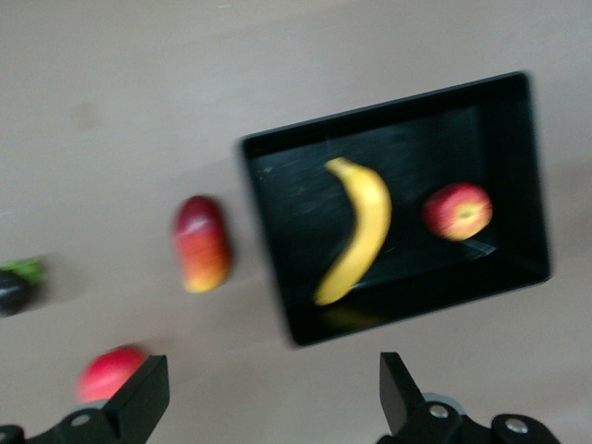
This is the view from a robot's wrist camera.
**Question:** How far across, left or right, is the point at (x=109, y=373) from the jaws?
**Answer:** Left: 0.226 meters

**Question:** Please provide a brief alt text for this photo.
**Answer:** A robot gripper is positioned near a black tray and several fruit-like items on a pale surface.

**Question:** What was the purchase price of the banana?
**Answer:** The photo cannot tell.

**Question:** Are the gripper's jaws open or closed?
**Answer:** The gripper's jaws are open.

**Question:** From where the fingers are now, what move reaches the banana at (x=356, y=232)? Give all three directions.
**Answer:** Right: 0.083 meters; up: 0.028 meters; forward: 0.299 meters

